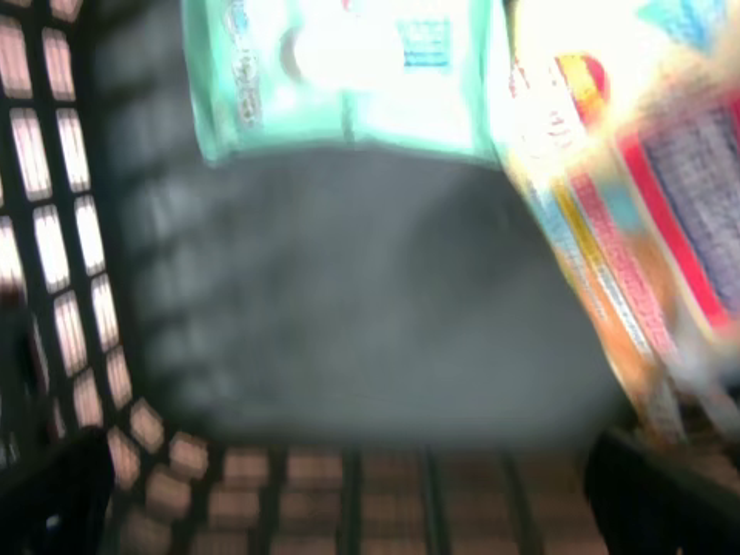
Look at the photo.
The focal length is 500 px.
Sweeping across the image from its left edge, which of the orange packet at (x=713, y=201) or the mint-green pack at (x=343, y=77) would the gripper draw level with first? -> The mint-green pack.
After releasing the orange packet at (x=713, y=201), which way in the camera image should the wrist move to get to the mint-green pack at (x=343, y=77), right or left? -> Left.
